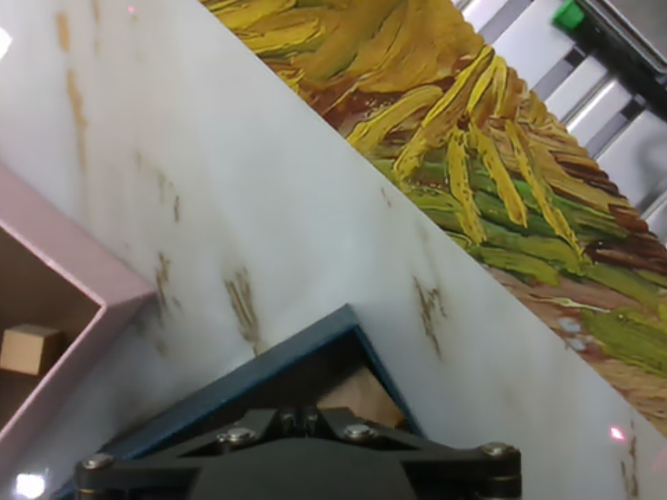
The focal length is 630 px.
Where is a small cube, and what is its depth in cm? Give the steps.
Pixel: (34, 350)
Edges: (28, 373), (38, 327)
Size in the image = √((38 − 28)² + (373 − 327)²) = 47 px
True size ≈ 2.2 cm
Distance from the camera = focal length × true size / size in the image = 630 × 2.2 / 47 = 29.5 cm
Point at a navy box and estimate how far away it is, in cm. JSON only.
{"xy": [278, 364], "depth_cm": 26.5}
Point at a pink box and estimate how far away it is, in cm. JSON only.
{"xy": [40, 243], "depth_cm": 26.2}
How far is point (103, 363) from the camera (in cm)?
32.8
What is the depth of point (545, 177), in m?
0.324
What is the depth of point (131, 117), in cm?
32.4
